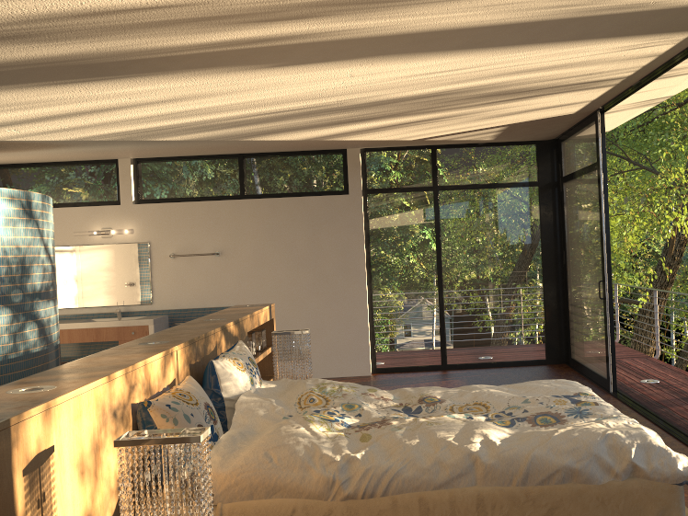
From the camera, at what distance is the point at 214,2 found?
2469 millimetres

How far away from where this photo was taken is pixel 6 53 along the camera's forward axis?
2.61 metres

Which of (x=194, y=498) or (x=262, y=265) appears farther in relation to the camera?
(x=262, y=265)

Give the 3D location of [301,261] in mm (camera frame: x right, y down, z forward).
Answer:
(-456, 40, 8902)

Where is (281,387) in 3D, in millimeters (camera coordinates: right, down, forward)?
(-327, 689, 4372)

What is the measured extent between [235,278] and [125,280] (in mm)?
1174

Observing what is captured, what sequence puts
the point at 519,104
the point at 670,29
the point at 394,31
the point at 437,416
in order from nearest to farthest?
the point at 394,31
the point at 437,416
the point at 670,29
the point at 519,104

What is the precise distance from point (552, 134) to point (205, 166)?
12.3ft

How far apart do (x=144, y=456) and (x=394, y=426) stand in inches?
50.1

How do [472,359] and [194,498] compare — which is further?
[472,359]

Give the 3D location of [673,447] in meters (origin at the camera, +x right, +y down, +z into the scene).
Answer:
(2.11, 1.22, 5.03)

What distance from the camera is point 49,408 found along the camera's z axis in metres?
2.38

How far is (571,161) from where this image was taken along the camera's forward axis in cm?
806

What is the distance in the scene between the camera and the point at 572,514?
2.90 m

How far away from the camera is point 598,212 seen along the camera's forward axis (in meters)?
7.08

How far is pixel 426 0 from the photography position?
2826 mm

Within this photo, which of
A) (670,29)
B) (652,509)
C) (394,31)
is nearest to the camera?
(652,509)

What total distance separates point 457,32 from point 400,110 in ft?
5.51

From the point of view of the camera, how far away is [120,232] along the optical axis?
891cm

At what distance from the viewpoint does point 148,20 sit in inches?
99.6

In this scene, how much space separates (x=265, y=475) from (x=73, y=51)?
5.23ft

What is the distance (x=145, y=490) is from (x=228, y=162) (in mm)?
6923
